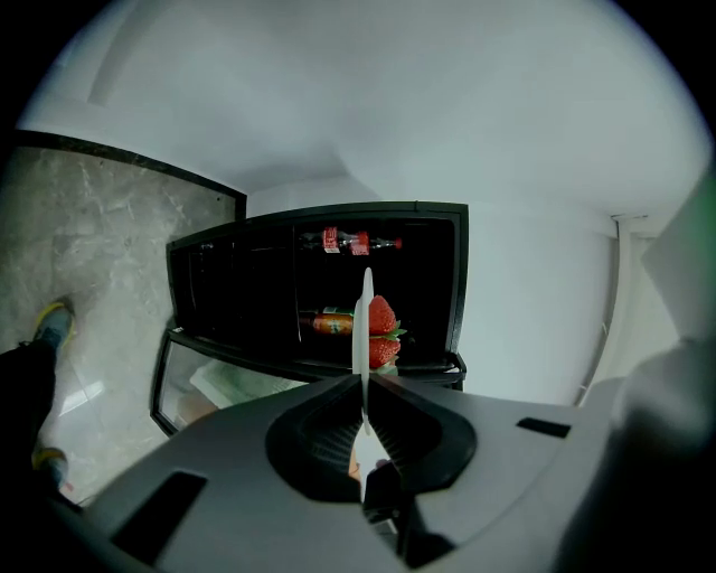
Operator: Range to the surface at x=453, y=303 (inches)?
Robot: I'd estimate 12.4 inches.
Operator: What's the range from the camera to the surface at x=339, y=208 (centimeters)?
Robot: 31.3 centimeters from the camera.
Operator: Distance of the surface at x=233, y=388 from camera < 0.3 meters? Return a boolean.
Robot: false
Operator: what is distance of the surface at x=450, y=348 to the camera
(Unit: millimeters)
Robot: It's roughly 337 millimeters from the lens.
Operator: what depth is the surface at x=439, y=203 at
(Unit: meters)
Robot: I'd estimate 0.289 meters.
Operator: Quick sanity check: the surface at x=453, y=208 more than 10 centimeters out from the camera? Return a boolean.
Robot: true
